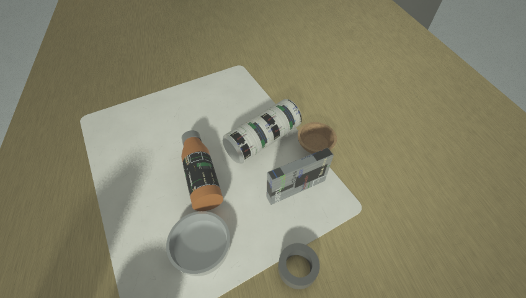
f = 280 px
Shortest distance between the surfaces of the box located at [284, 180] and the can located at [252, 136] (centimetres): 6
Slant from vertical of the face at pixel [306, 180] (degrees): 0
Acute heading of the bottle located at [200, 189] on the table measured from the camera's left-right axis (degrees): 70
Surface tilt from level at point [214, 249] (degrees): 0
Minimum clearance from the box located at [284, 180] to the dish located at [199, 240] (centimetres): 7
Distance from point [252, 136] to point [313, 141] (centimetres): 12
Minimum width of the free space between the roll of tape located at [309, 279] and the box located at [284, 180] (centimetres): 7
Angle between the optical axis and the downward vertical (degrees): 38
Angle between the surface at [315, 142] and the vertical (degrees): 90
